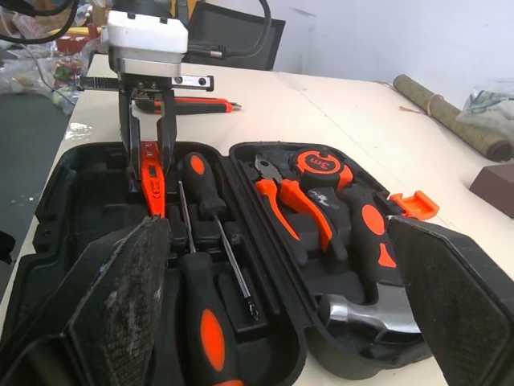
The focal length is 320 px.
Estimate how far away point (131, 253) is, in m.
0.068
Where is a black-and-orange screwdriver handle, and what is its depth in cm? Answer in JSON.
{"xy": [211, 339], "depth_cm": 16.3}
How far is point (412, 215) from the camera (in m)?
0.280
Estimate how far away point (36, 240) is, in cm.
19.3
